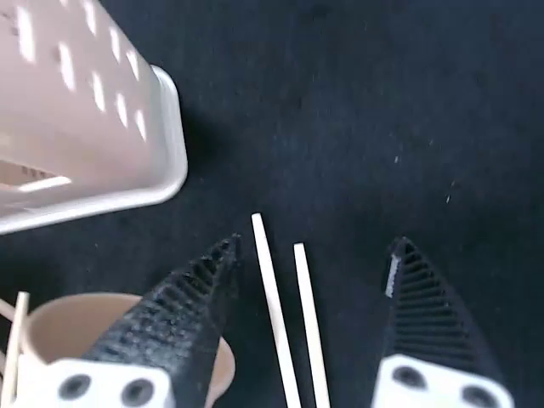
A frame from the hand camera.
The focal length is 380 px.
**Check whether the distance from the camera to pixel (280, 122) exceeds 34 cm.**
Nope

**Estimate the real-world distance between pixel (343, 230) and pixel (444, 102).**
7.4 cm

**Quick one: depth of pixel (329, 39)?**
18.7 cm

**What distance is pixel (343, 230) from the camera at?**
17.6 cm

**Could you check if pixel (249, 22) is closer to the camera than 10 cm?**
Nope

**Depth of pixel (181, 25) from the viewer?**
20.0 cm

